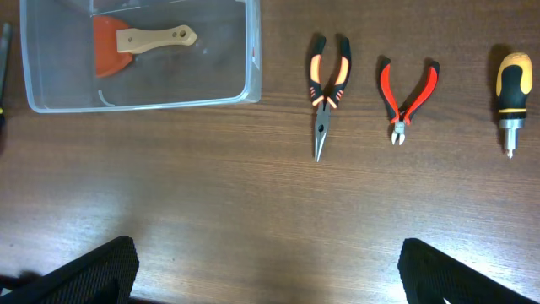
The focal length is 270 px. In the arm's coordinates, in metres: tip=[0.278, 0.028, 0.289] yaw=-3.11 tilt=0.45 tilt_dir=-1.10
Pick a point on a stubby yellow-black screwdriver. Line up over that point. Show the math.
Stubby yellow-black screwdriver: at (515, 78)
Going straight down, the gripper lands at: (311, 170)
Error right in the image ≈ 0.230 m
Error up in the image ≈ 0.112 m
Image right, in the arm's axes = (cos(yaw), sin(yaw)) = (cos(-3.11), sin(-3.11)) = (-1.000, -0.032)
Image up, in the arm's axes = (-sin(yaw), cos(yaw)) = (0.032, -1.000)
Move = error right × image right + error up × image up = 0.230 × (-1.000, -0.032) + 0.112 × (0.032, -1.000) = (-0.226, -0.119) m
New position = tip + move = (0.278, 0.028) + (-0.226, -0.119) = (0.052, -0.091) m
Distance to move = √((-0.226)² + (-0.119)²) = 0.255 m
Lined up to begin with (within 0.02 m)? 0.255 ≥ 0.02, so no
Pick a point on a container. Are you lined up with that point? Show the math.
Container: at (203, 74)
Going straight down, the gripper lands at: (311, 170)
Error right in the image ≈ -0.165 m
Error up in the image ≈ 0.143 m
Image right, in the arm's axes = (cos(yaw), sin(yaw)) = (cos(-3.11), sin(-3.11)) = (-1.000, -0.032)
Image up, in the arm's axes = (-sin(yaw), cos(yaw)) = (0.032, -1.000)
Move = error right × image right + error up × image up = -0.165 × (-1.000, -0.032) + 0.143 × (0.032, -1.000) = (0.170, -0.138) m
New position = tip + move = (0.278, 0.028) + (0.170, -0.138) = (0.448, -0.110) m
Distance to move = √(0.170² + (-0.138)²) = 0.219 m
Lined up (within 0.02 m)? 0.219 ≥ 0.02, so no
